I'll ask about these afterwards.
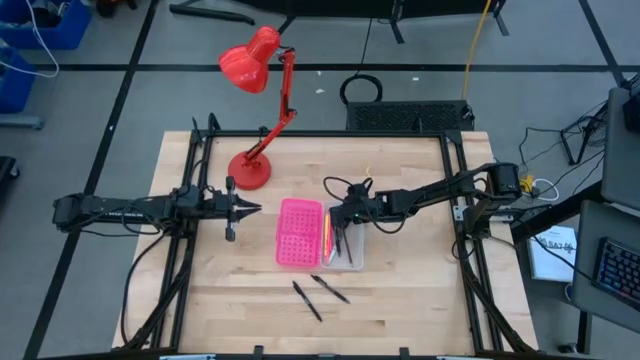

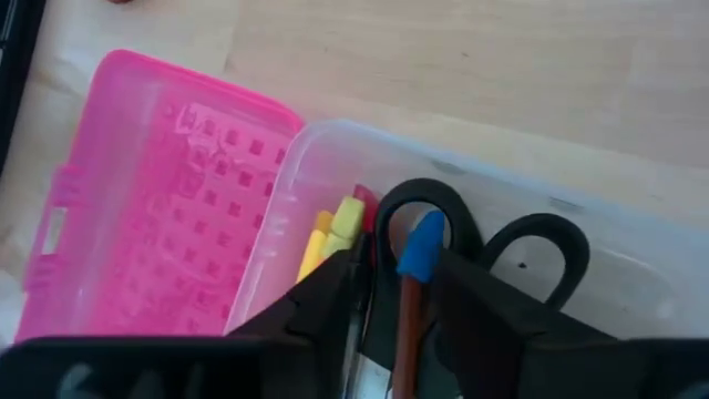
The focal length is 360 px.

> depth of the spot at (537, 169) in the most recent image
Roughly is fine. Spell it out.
Twelve centimetres.
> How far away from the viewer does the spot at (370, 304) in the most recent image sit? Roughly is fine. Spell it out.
Twelve centimetres.
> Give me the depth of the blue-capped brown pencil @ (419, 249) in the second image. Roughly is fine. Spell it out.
Eleven centimetres.
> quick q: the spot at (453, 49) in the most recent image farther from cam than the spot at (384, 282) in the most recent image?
Yes.
